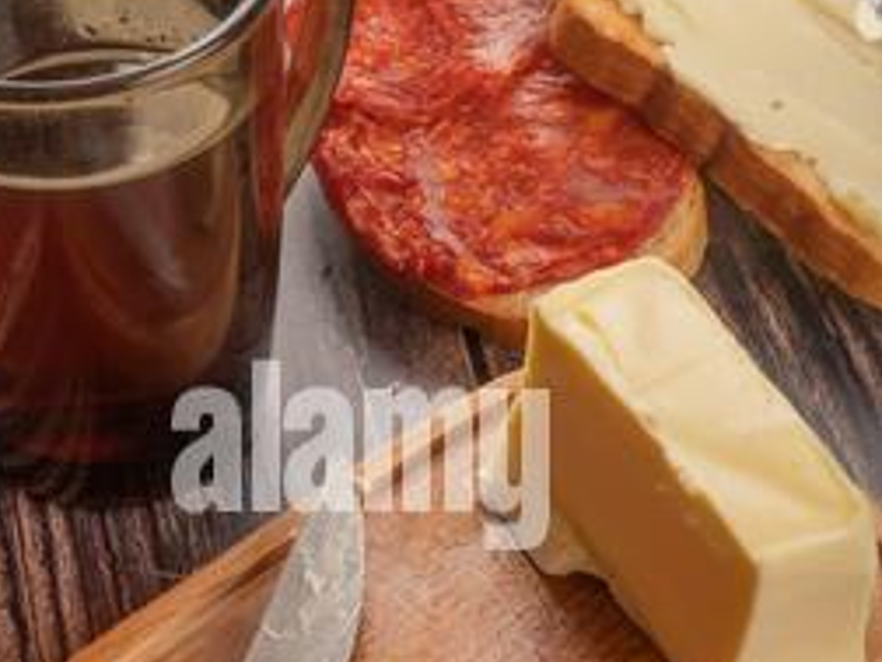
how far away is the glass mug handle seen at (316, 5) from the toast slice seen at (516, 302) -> Close to 8.3 centimeters.
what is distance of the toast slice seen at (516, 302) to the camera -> That's 72.2 centimeters.
